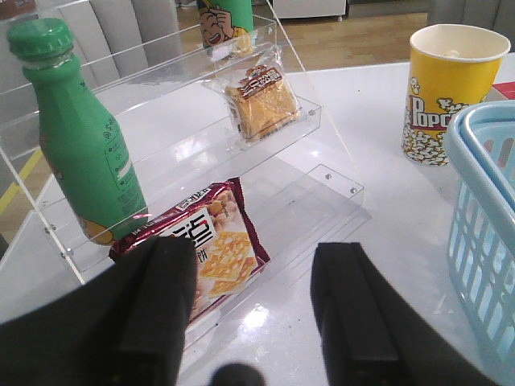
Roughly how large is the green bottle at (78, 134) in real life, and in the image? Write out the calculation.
Actual size: about 19.5 cm
Edge pixels: (22, 22), (127, 232)
Apparent size = sqrt((127 - 22)^2 + (232 - 22)^2) = 235 px
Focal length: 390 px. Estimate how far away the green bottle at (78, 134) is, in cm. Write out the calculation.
Distance from the camera = focal length * actual size / apparent size = 390 * 19.5 / 235 = 32.4 cm
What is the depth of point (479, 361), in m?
0.380
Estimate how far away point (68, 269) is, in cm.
49.9
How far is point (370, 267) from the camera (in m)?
0.099
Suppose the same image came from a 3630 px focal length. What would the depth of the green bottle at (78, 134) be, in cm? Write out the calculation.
Distance from the camera = focal length * actual size / apparent size = 3630 * 19.5 / 235 = 301.2 cm
